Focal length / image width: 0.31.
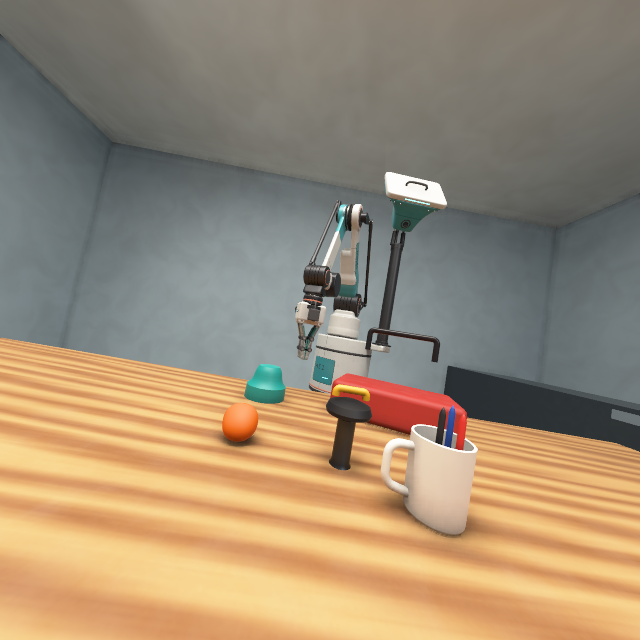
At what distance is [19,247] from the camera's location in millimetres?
2498

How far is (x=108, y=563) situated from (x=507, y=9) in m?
2.79

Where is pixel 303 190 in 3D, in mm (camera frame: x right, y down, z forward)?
(-239, -1877, 3351)

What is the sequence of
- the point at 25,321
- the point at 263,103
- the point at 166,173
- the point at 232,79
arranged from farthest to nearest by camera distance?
the point at 166,173 → the point at 25,321 → the point at 263,103 → the point at 232,79

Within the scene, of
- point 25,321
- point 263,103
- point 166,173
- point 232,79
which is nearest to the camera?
point 232,79

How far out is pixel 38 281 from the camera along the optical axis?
2.72m

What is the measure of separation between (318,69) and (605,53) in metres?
1.99

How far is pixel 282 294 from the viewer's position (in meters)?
3.25

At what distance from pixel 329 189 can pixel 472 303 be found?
2.65m

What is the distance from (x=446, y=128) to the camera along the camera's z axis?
2.24 meters

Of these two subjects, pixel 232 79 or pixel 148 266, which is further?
pixel 148 266

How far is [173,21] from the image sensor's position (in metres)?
1.79

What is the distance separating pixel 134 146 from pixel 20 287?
2337 millimetres

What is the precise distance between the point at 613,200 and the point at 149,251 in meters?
5.90

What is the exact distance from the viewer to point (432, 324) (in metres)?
3.31

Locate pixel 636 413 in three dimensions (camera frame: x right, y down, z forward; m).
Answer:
(1.878, 0.555, 1.372)

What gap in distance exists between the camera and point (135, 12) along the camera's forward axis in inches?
69.82

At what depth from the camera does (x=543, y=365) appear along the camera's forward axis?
3.29 meters

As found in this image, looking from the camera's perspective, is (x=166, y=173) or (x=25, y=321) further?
(x=166, y=173)

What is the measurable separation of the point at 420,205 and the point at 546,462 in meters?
0.95

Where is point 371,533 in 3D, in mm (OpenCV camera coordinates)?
(55, 227, 246)

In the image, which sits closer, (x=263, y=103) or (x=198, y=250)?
(x=263, y=103)

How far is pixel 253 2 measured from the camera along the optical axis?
5.255ft
